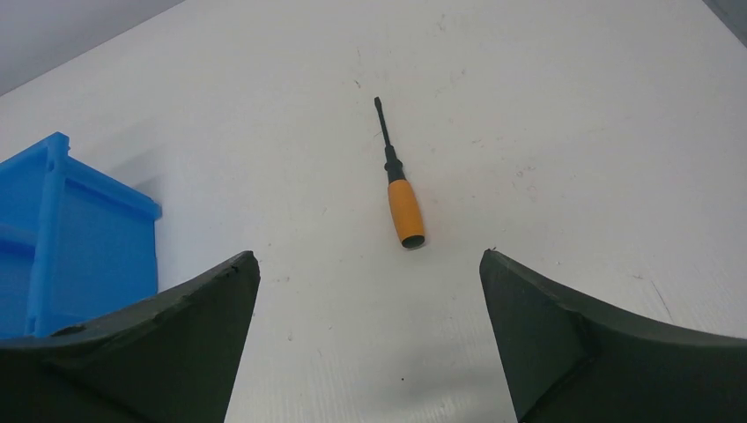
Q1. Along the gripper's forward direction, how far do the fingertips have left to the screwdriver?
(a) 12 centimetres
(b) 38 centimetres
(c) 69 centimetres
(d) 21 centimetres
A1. a

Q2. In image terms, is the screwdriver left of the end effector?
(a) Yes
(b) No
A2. b

